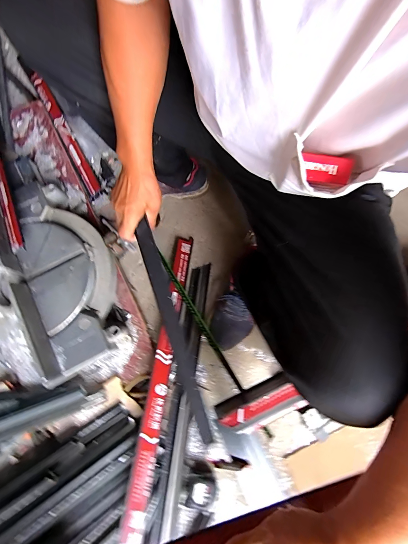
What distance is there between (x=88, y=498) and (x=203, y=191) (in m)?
0.781

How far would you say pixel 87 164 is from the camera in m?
0.770

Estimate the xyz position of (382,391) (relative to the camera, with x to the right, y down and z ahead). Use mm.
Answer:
(157, 106, 237)

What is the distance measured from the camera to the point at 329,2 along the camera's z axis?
15.1 cm

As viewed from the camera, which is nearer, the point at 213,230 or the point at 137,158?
the point at 137,158

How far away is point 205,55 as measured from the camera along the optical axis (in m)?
0.243

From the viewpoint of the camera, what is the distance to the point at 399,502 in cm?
22.1

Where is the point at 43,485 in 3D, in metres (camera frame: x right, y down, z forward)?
(-0.334, 0.445, 0.560)

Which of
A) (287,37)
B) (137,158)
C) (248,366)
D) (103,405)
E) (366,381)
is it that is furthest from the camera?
(248,366)

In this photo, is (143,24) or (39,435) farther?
(39,435)

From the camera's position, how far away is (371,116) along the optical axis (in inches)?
7.43

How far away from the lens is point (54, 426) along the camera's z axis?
0.619m

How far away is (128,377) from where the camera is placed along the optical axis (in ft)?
2.143

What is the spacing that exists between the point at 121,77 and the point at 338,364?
0.451m

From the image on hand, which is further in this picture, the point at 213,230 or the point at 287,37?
the point at 213,230

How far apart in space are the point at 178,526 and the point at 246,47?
31.88 inches

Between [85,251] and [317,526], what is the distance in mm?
628

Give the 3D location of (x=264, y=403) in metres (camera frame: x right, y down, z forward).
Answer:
(0.110, 0.238, 0.488)

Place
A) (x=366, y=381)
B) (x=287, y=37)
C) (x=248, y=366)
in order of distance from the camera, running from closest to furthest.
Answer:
(x=287, y=37) < (x=366, y=381) < (x=248, y=366)

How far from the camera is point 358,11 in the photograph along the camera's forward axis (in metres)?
0.146

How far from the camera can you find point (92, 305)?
25.20 inches

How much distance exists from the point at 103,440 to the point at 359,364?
58.8cm

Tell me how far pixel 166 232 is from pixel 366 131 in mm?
638
